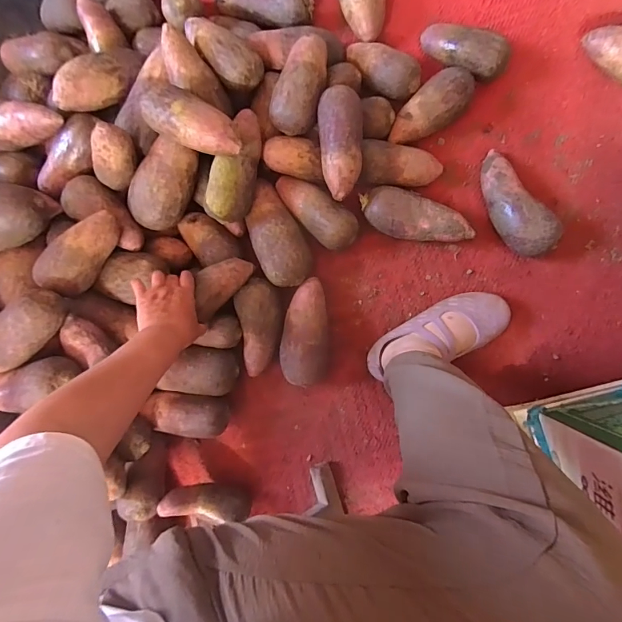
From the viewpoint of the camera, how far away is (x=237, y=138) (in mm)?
537

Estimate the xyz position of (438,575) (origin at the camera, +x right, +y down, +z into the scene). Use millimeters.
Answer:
(80, 164, 253)

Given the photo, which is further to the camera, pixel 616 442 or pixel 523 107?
pixel 523 107

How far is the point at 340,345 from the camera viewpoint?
0.677 metres

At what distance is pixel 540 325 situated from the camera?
635 mm

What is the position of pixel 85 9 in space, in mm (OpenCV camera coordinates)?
(-362, -487, 613)

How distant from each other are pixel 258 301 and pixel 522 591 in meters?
0.481

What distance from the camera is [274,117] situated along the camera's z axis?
0.590 meters

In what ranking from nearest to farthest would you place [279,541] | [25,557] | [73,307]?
[25,557]
[279,541]
[73,307]

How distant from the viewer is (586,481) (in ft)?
1.427

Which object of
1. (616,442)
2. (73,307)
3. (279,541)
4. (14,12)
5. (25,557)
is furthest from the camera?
(14,12)

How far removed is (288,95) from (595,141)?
50.7cm

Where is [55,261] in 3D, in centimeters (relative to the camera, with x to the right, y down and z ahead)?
(-35.0, -7.1, 54.8)

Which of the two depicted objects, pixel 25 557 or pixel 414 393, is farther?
pixel 414 393

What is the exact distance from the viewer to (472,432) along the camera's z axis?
33.7 centimetres

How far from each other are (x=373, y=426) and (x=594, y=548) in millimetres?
453

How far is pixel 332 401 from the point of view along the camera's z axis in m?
0.687

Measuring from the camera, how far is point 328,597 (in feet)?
0.920

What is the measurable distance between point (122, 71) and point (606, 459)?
821 millimetres

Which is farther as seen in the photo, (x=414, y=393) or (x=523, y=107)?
(x=523, y=107)

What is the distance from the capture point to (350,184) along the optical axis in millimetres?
582

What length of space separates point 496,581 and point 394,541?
0.079 meters

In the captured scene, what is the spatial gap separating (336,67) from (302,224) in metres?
0.258
